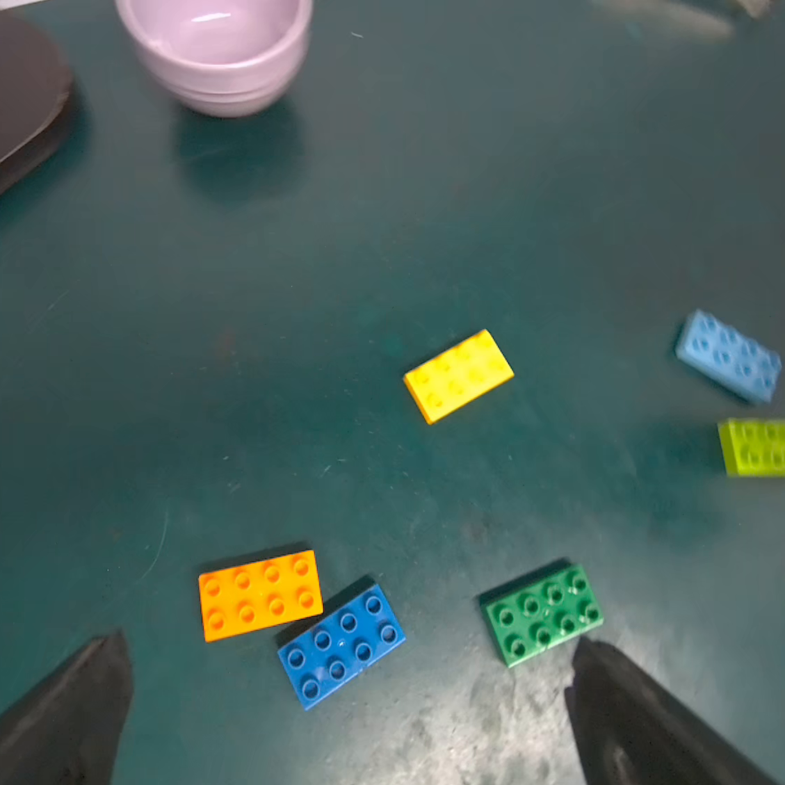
What lateral correction lines the TCP up with the orange brick at (258,595) (mm)?
Close to 53 mm to the left.
Which of the dark green rectangular plastic brick at (546,612) and the light blue brick at (717,349) has the smaller distance to the fingertips?
The dark green rectangular plastic brick.
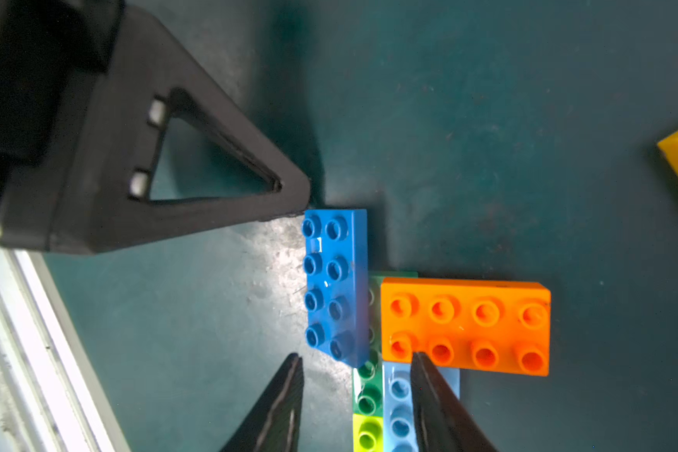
What lateral correction lines the TCP up with the orange brick at (479,325) (mm)?
Close to 52 mm to the right.
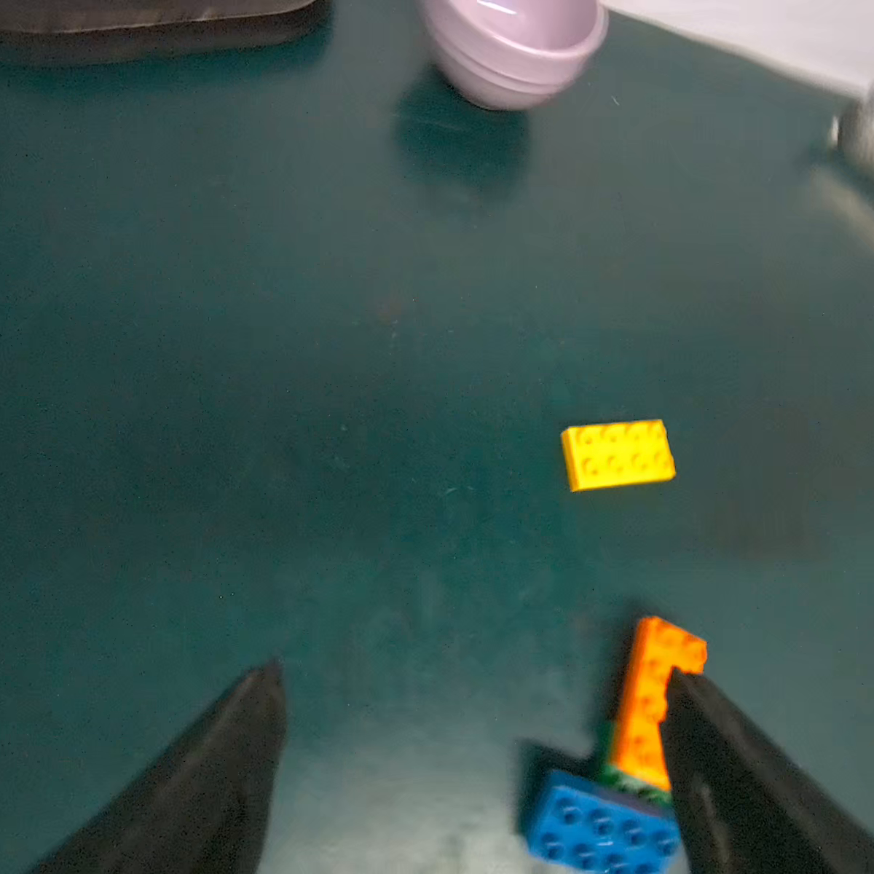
What lateral correction lines the TCP up with the yellow brick at (621,453) (mm)?
Close to 84 mm to the right.
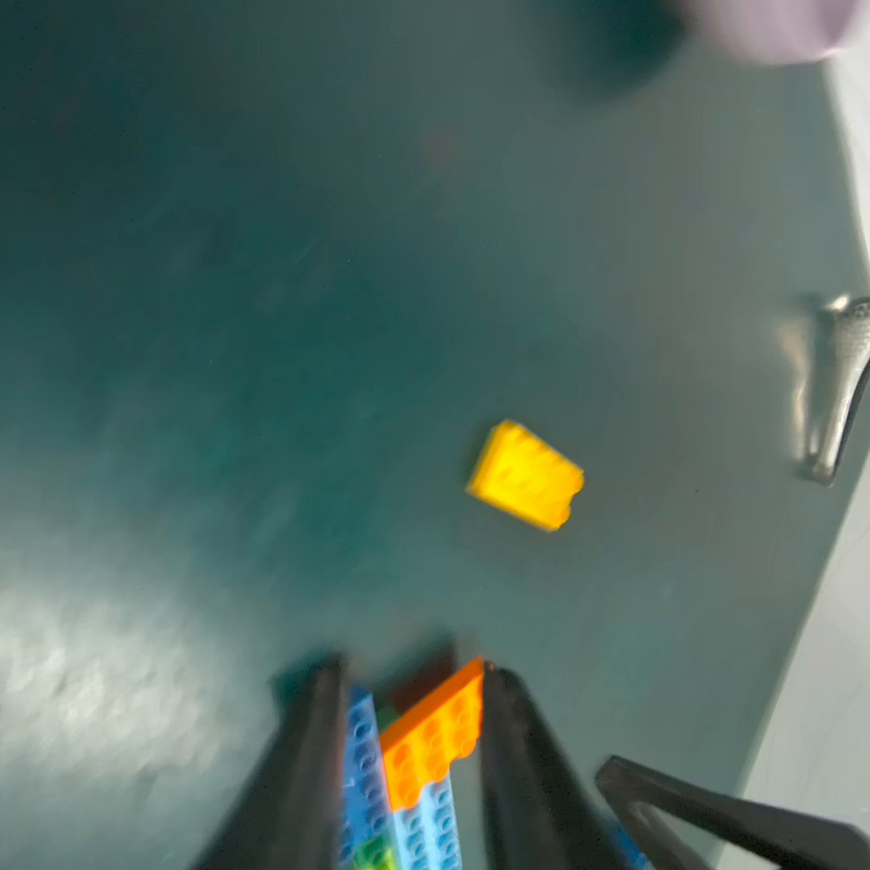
What lateral correction lines the TCP up with the yellow studded plastic brick at (529,479) (mm)?
Close to 53 mm to the right.
